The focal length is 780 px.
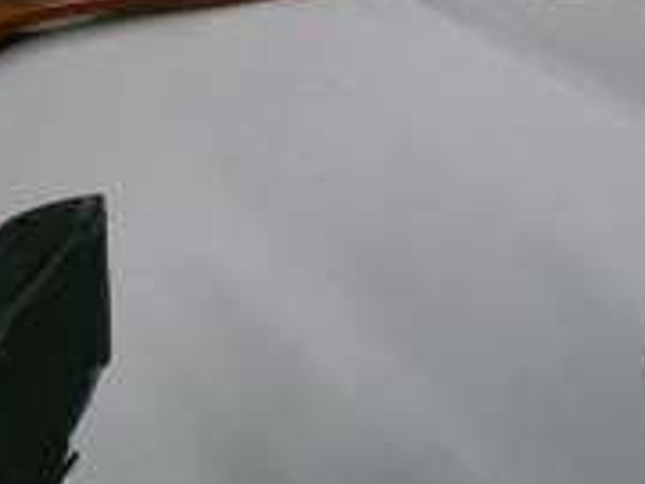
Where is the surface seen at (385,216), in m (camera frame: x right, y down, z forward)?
(0.014, -0.006, 0.175)

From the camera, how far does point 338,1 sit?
0.23 metres

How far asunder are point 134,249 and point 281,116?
5.2cm

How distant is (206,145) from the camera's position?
0.637ft

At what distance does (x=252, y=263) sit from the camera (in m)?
0.17

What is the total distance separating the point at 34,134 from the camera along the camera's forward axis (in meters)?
0.20

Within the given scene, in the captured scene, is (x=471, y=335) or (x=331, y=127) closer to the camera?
(x=471, y=335)

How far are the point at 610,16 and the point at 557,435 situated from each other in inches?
4.90

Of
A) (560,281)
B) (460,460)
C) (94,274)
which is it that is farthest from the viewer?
(560,281)

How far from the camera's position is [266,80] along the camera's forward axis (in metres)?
0.21

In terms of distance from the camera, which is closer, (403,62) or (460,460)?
(460,460)

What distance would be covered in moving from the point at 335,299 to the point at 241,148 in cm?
5.1

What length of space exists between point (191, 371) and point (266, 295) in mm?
22

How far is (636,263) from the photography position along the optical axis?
0.531 feet

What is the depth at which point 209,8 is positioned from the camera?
0.23 metres

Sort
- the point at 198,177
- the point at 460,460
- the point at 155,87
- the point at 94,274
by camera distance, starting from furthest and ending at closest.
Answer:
1. the point at 155,87
2. the point at 198,177
3. the point at 460,460
4. the point at 94,274

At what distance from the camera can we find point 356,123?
0.19 m

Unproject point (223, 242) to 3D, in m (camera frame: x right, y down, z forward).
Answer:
(-0.022, 0.000, 0.175)

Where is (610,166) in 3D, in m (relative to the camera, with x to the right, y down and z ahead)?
(0.066, -0.017, 0.178)

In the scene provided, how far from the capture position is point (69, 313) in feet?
0.26

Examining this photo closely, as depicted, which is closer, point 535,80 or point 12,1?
point 535,80

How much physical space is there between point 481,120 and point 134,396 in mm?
103
